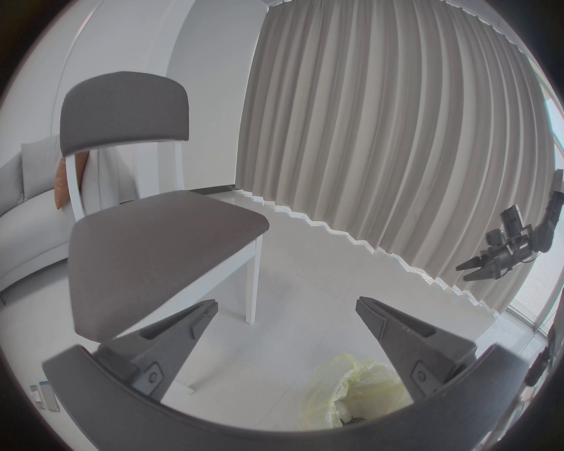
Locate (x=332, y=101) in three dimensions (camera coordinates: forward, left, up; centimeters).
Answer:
(107.8, -45.0, 111.6)

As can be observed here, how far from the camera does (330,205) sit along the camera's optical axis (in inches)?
54.55

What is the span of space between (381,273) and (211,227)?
3.642 ft

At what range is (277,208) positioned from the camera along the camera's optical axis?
170.7cm

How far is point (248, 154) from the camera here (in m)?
1.77

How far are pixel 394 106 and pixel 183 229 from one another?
4.769 ft

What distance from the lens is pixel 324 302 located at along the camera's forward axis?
26.62 inches

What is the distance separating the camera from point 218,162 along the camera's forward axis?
1.71m

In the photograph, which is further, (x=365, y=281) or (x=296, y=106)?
(x=296, y=106)

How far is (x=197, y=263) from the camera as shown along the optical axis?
7.57 inches

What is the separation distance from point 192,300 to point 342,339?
60.1 cm

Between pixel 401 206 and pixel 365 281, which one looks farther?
pixel 401 206

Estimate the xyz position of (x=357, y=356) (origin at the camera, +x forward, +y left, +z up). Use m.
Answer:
(0.436, -0.293, -0.508)

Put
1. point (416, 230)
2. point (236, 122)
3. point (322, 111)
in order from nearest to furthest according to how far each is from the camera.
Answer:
point (416, 230) → point (322, 111) → point (236, 122)

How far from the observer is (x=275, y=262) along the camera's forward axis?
2.939 ft

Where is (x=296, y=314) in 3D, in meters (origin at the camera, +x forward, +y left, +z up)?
(0.601, -0.063, -0.384)

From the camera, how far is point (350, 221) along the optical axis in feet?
4.31

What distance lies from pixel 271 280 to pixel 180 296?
0.61 metres

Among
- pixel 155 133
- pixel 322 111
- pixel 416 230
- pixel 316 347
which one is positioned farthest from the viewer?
pixel 322 111

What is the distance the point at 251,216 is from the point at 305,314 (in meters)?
0.51

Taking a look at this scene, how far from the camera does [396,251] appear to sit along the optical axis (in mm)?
1132

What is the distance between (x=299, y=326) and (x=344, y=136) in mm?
1390

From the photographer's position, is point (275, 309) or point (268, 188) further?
point (268, 188)
